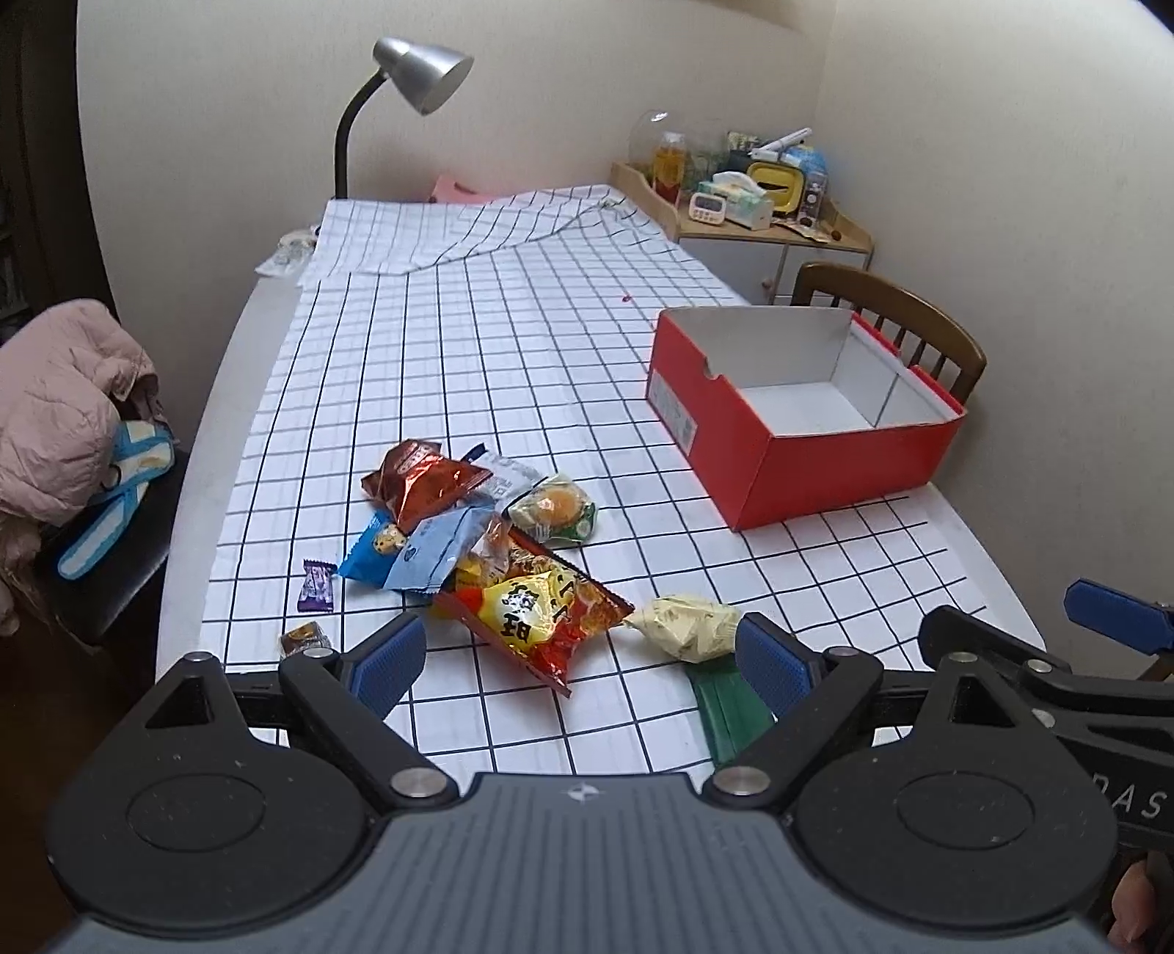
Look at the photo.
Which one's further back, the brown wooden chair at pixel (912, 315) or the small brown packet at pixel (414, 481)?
Comparing the small brown packet at pixel (414, 481) and the brown wooden chair at pixel (912, 315), the more distant object is the brown wooden chair.
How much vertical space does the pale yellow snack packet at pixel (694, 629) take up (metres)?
As it sits, the pale yellow snack packet at pixel (694, 629) is 0.051 metres tall.
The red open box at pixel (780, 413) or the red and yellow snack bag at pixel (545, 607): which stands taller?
The one that's taller is the red open box.
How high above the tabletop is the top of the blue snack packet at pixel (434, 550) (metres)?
The top of the blue snack packet at pixel (434, 550) is 0.068 metres above the tabletop.
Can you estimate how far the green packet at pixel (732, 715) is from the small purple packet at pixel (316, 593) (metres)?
distance from the small purple packet at pixel (316, 593) to the green packet at pixel (732, 715) is roughly 0.310 metres
